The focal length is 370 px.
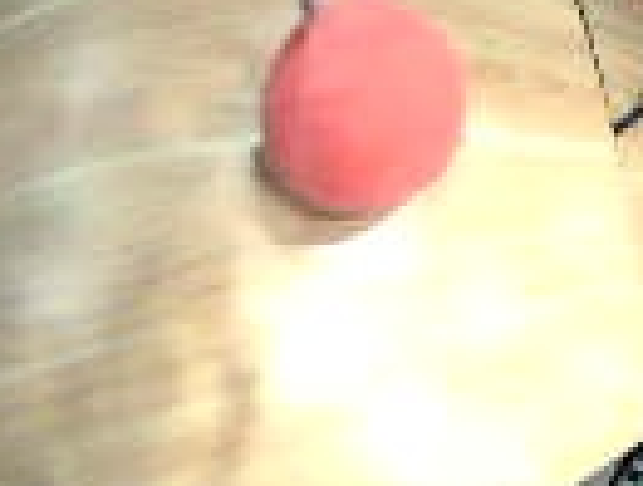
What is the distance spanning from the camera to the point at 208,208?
24.1 centimetres

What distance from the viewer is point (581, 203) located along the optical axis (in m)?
0.28

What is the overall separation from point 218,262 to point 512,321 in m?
0.21

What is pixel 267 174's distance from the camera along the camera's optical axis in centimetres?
24.9

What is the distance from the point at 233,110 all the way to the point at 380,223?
0.410 ft

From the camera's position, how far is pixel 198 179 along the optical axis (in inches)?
9.60

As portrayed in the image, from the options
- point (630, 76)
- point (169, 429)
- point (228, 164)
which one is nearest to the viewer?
point (169, 429)

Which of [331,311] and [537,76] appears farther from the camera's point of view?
[537,76]

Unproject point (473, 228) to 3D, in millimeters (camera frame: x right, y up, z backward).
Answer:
(112, 13, -262)

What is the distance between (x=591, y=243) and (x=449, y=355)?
18.4 cm

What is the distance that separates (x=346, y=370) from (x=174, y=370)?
0.349 feet

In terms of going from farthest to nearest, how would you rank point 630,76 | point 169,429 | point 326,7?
point 630,76 > point 169,429 > point 326,7

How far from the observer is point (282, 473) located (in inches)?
8.45

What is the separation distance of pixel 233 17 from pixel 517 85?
0.794 feet

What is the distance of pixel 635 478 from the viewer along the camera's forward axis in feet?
3.03

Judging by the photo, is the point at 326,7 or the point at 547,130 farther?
the point at 547,130

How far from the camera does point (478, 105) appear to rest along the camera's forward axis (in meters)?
0.28

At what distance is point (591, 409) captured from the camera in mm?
245

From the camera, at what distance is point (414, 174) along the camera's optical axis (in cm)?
19.5

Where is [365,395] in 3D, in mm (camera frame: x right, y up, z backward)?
(24, -98, -230)

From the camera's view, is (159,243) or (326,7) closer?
(326,7)

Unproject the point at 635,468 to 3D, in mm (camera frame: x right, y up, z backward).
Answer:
(1247, -956, -947)

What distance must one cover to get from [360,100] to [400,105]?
0.02 metres
